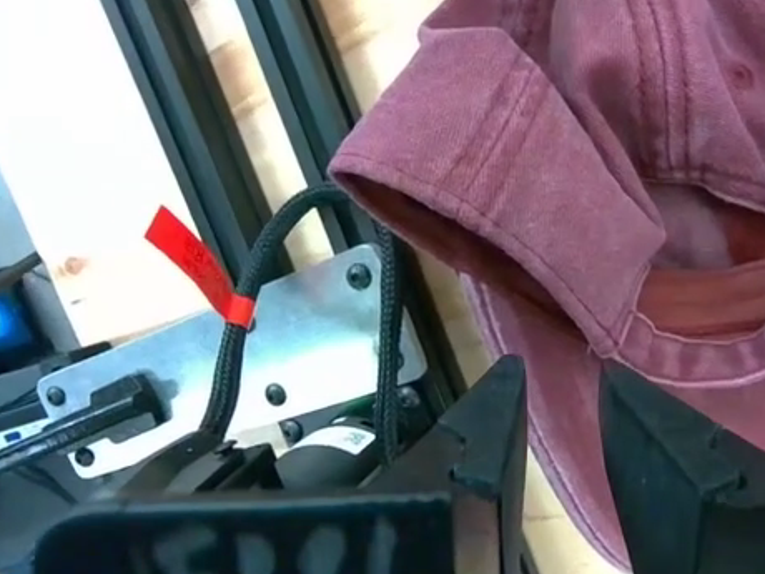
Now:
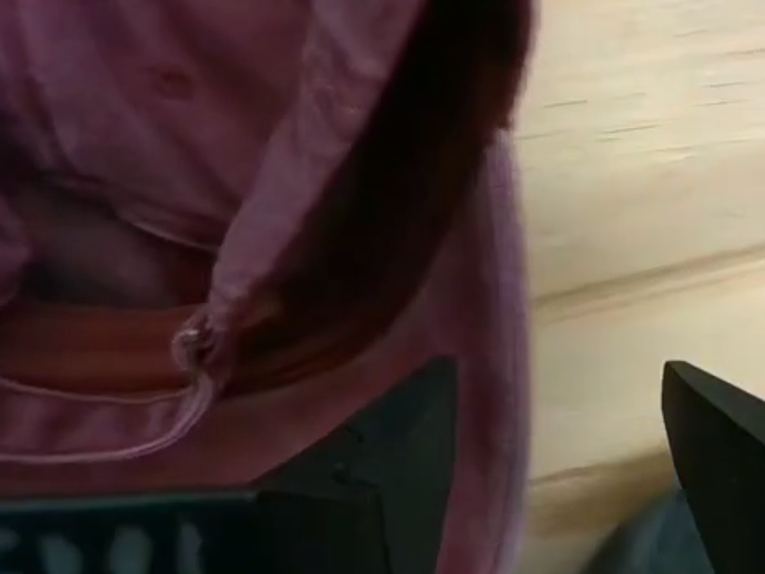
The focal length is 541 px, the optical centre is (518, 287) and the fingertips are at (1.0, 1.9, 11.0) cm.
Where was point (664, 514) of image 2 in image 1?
out of view
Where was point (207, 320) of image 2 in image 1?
out of view
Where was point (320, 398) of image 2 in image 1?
out of view
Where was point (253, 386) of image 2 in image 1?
out of view
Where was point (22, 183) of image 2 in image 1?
[645, 181]
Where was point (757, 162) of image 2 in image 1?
out of view
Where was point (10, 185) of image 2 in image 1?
[644, 183]
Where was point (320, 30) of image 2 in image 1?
out of view
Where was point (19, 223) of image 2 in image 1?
[657, 212]
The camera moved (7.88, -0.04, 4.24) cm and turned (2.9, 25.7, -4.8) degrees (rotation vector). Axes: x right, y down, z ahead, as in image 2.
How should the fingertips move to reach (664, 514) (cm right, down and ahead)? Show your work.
Same point in image 1: out of view, so can't triangulate
Estimated depth ≈ 16.4 cm
Right of the camera = (x − centre x) × depth / focal length = (664 − 518) × 16.4 / 541 = 4.4 cm
Down from the camera = (y − centre y) × depth / focal length = (514 − 287) × 16.4 / 541 = 6.9 cm
From the fingertips = (right, down, depth) − fingertips = (4.4, 6.9, 16.4) − (1.0, 1.9, 11.0) = (3.4, 5.0, 5.4) cm
Between the fingers? no
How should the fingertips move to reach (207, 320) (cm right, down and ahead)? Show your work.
Same point in image 1: out of view, so can't triangulate
Estimated depth ≈ 11.9 cm
Right of the camera = (x − centre x) × depth / focal length = (207 − 518) × 11.9 / 541 = -6.8 cm
Down from the camera = (y − centre y) × depth / focal length = (320 − 287) × 11.9 / 541 = 0.7 cm
From the fingertips = (right, down, depth) − fingertips = (-6.8, 0.7, 11.9) − (1.0, 1.9, 11.0) = (-7.8, -1.2, 0.9) cm
Between the fingers? no
